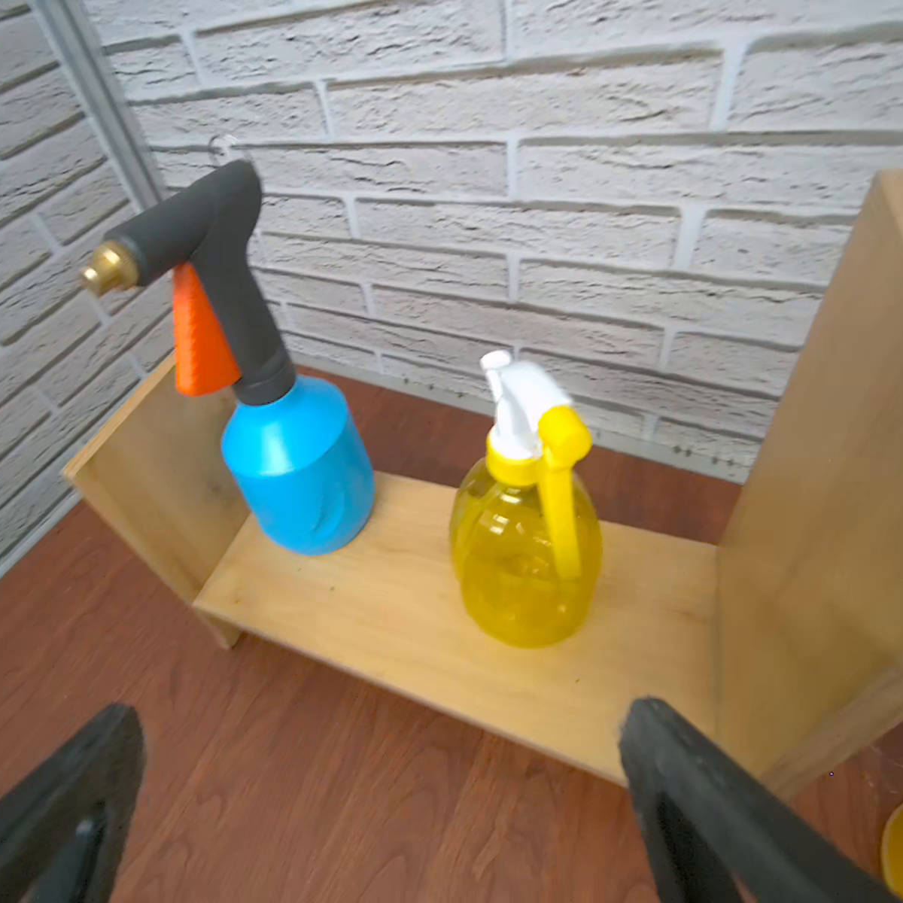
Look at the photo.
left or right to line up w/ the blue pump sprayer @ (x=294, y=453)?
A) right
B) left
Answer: B)
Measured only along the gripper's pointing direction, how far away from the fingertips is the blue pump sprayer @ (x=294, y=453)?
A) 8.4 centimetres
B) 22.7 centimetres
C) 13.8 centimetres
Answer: B)
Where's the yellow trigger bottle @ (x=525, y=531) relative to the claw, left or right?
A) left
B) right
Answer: B)
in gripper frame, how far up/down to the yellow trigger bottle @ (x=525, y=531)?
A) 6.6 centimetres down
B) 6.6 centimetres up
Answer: A)
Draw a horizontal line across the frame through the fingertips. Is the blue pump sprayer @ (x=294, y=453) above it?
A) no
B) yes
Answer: B)
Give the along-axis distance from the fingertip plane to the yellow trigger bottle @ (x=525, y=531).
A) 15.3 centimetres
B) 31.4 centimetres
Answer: A)
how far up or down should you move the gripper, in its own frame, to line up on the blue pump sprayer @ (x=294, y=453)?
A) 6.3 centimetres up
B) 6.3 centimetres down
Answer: B)
